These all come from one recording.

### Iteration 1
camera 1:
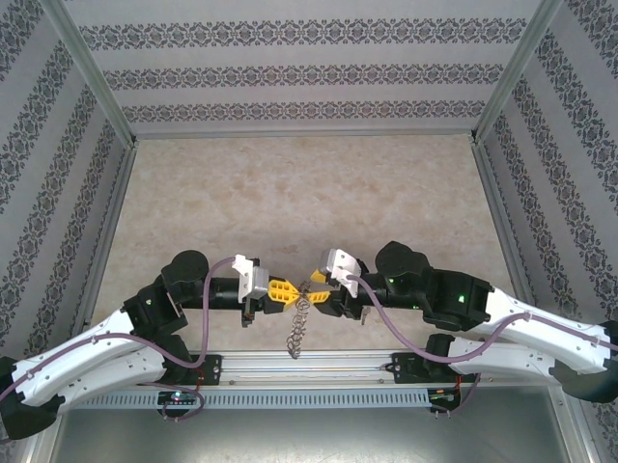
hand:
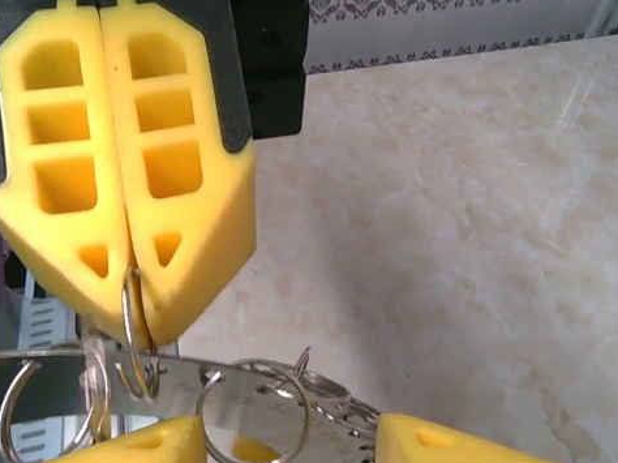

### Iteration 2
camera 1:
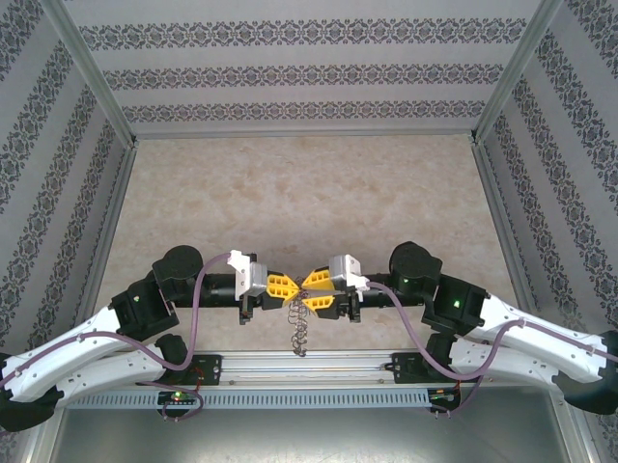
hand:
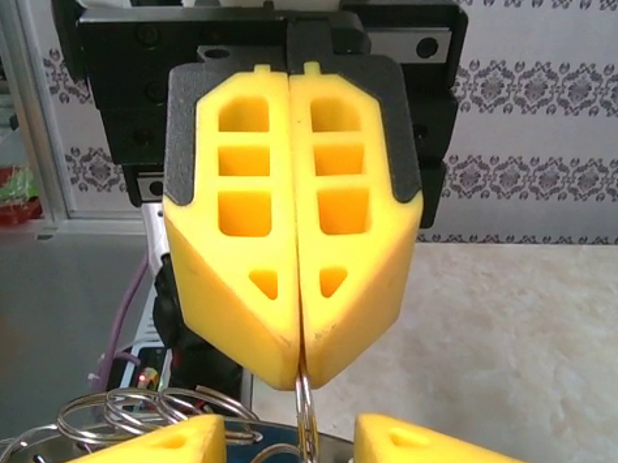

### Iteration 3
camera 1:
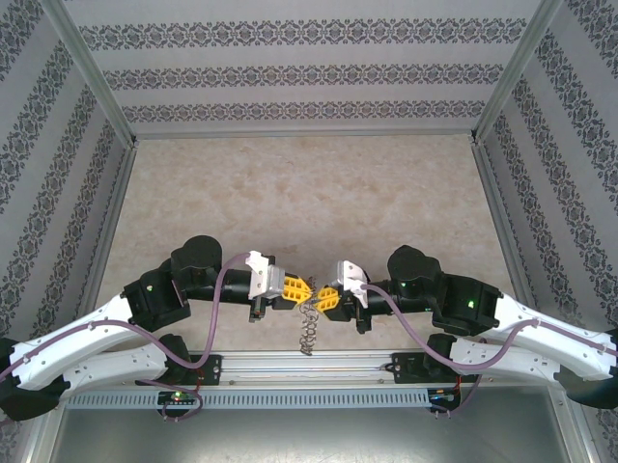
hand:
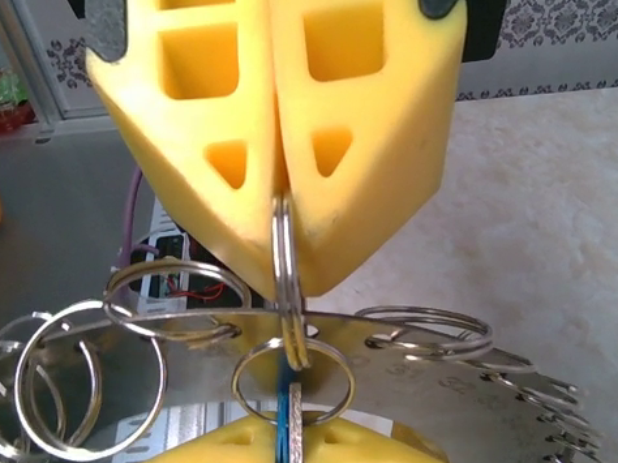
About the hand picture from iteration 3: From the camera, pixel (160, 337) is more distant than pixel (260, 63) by 1.0 inches.
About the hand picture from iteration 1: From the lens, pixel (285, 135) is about 6.6 inches away.
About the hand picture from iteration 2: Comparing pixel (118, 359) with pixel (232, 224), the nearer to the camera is pixel (232, 224).
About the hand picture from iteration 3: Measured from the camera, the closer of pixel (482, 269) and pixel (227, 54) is pixel (227, 54).
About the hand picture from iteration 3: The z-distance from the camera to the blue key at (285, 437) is 3.0 inches.
